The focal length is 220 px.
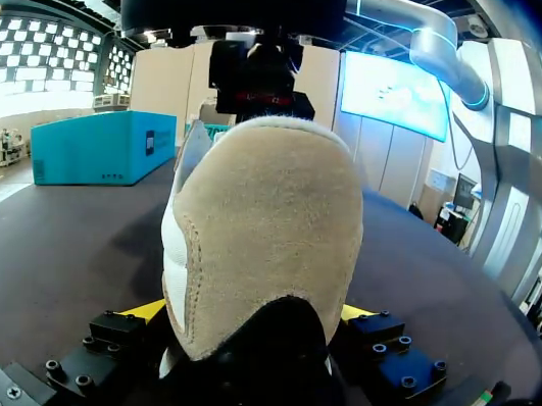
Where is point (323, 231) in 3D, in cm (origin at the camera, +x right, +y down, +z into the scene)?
(1.5, 0.8, 6.2)

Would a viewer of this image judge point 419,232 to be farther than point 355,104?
No

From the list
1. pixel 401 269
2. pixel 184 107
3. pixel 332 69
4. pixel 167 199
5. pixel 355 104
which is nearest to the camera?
pixel 401 269

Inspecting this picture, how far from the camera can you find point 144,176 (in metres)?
0.402

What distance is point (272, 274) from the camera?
0.061 m

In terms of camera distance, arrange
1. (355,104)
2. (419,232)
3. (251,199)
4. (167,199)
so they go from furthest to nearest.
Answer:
(355,104), (419,232), (167,199), (251,199)

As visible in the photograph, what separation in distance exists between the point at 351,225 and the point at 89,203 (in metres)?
0.350

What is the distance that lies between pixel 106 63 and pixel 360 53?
16.306 ft

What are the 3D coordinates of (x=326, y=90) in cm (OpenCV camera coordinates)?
(59.2, -117.0, 197.6)

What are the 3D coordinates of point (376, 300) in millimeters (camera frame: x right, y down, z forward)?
(98, 85, 166)

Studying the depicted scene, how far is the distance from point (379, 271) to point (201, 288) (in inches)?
8.39

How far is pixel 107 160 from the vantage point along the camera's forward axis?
308 millimetres

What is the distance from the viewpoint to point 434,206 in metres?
2.294

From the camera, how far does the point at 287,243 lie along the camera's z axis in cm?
6.0

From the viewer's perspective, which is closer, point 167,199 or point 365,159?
point 167,199

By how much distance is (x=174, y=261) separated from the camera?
67 mm

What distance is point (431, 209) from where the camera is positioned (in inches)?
92.02

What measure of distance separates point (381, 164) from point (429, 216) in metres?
1.040

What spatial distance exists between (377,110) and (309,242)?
2072 mm

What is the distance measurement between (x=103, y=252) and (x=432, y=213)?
3.183 m

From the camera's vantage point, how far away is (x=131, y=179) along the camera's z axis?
0.334 meters

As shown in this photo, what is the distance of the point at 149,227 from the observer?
219mm

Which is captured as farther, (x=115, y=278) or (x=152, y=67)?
(x=152, y=67)
